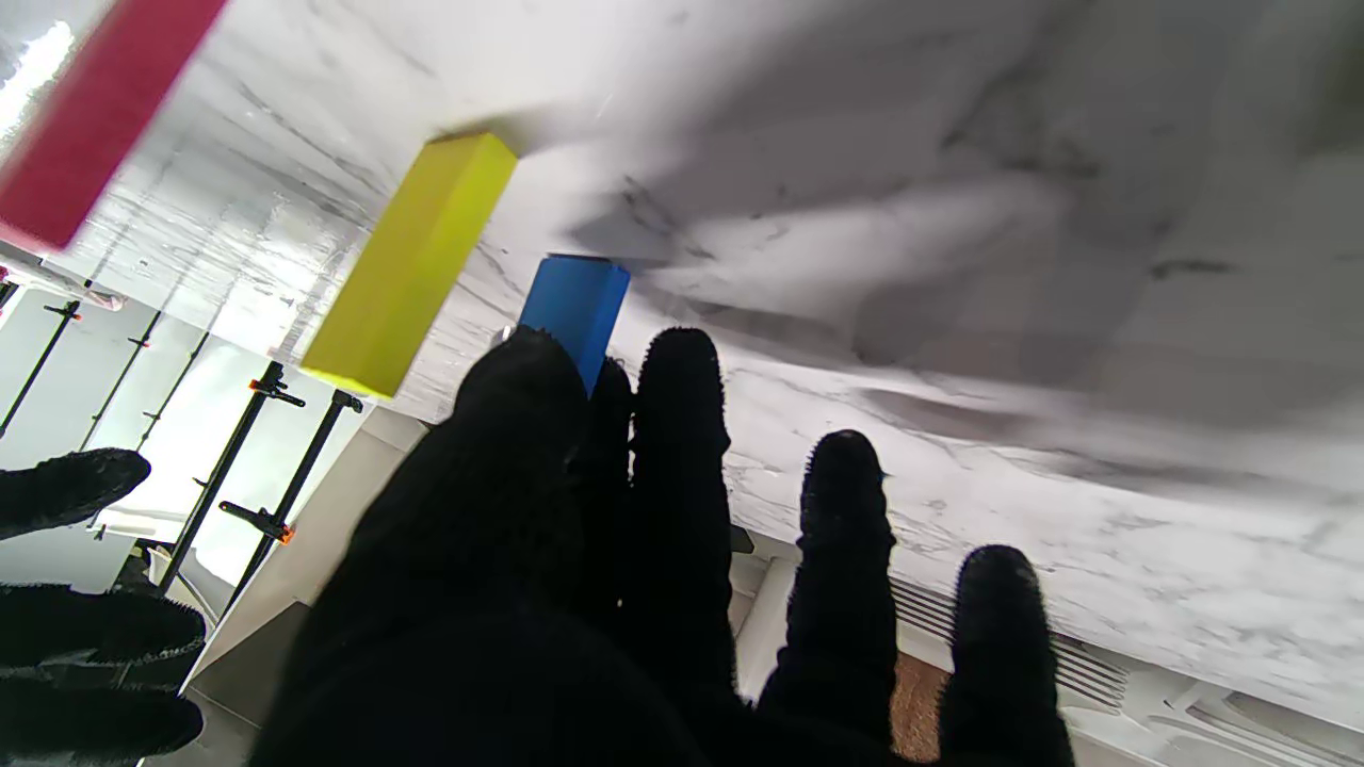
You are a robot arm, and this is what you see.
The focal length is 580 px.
### Would 'it's to the left of the red domino at (125, 67)' be a correct hint for locating the blue domino at (580, 283) in this photo?
no

### If a tool sweeps the blue domino at (580, 283) leftward in the camera image, does the blue domino at (580, 283) get closer to the red domino at (125, 67)?
yes

